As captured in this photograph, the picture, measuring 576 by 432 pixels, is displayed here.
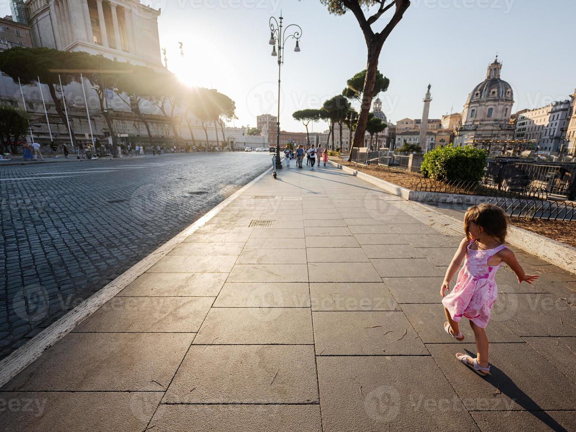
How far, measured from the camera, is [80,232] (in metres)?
5.10

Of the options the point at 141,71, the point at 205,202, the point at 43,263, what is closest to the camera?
the point at 43,263

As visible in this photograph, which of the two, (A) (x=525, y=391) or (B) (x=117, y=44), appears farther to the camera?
(B) (x=117, y=44)

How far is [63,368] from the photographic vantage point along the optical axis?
198cm

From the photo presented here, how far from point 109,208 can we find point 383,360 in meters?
7.44

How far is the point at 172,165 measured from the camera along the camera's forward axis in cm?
2104

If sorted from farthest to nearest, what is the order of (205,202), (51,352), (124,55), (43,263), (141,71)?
(124,55) > (141,71) > (205,202) > (43,263) > (51,352)

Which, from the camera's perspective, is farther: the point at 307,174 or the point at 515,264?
the point at 307,174

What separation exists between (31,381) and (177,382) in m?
1.04

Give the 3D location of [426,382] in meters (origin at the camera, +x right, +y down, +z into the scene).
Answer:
(1.00, 1.20, 1.80)

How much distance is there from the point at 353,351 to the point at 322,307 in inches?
24.5

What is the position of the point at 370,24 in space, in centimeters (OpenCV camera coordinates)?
(520, -1202, 1578)

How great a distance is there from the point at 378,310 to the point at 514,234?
3.49 m

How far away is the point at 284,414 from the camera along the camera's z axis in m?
1.60

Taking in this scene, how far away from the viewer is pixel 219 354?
2085mm

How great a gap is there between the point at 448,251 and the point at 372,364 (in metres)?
2.92

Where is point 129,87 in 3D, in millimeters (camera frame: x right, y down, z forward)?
(-26160, -21327, 43133)

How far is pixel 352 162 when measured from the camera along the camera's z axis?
68.5 ft

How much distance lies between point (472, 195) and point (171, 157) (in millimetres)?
33021

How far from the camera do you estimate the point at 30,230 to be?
16.9ft

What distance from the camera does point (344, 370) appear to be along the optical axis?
6.27 feet

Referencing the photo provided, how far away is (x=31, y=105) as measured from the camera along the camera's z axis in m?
39.3
